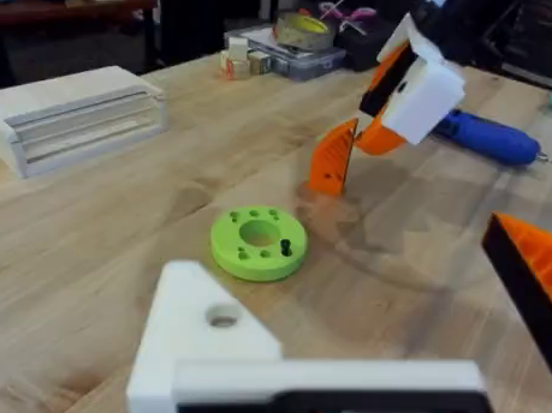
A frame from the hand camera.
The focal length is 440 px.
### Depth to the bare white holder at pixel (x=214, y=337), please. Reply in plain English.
The depth is 10 centimeters.

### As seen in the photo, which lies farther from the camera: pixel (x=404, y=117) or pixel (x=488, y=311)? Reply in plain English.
Pixel (x=488, y=311), by depth.

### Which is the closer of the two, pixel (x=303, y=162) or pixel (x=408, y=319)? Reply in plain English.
Pixel (x=408, y=319) sits closer.

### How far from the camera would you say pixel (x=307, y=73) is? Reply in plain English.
Roughly 75 centimeters.

